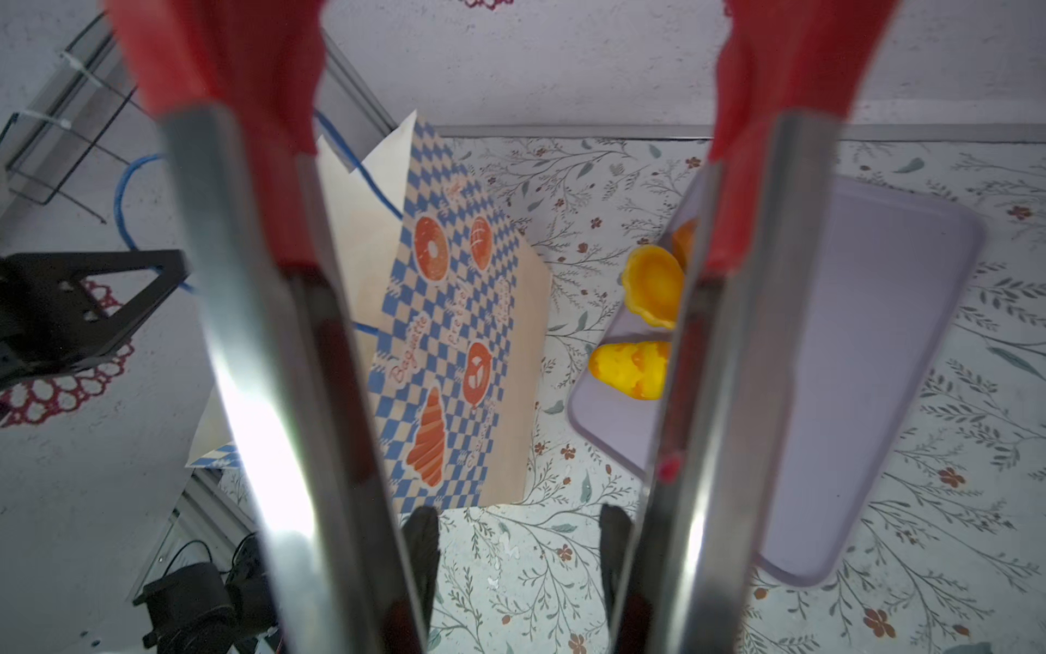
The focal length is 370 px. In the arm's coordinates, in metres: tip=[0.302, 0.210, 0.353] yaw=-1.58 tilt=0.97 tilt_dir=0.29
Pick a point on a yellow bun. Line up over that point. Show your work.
Yellow bun: at (627, 369)
Going straight down, the gripper lands at: (647, 507)
Error right in the picture ≈ 0.002 m
Error up in the picture ≈ 0.126 m
Picture right, in the arm's axes = (cos(yaw), sin(yaw)) = (cos(-1.58), sin(-1.58)) = (-0.009, -1.000)
Picture up, in the arm's axes = (-sin(yaw), cos(yaw)) = (1.000, -0.009)
Move = error right × picture right + error up × picture up = 0.002 × (-0.009, -1.000) + 0.126 × (1.000, -0.009) = (0.126, -0.003) m
Goal = tip + move = (0.302, 0.210) + (0.126, -0.003) = (0.428, 0.207) m
Distance to move = √(0.126² + (-0.003)²) = 0.126 m
Lined up before moving (within 0.02 m)? 0.126 ≥ 0.02, so no
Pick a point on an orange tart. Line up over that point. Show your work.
Orange tart: at (655, 290)
Going straight down, the gripper lands at: (647, 507)
Error right in the picture ≈ 0.043 m
Error up in the picture ≈ 0.201 m
Picture right, in the arm's axes = (cos(yaw), sin(yaw)) = (cos(-1.58), sin(-1.58)) = (-0.009, -1.000)
Picture up, in the arm's axes = (-sin(yaw), cos(yaw)) = (1.000, -0.009)
Move = error right × picture right + error up × picture up = 0.043 × (-0.009, -1.000) + 0.201 × (1.000, -0.009) = (0.201, -0.045) m
Goal = tip + move = (0.302, 0.210) + (0.201, -0.045) = (0.503, 0.165) m
Distance to move = √(0.201² + (-0.045)²) = 0.206 m
Lined up before moving (within 0.02 m)? 0.206 ≥ 0.02, so no
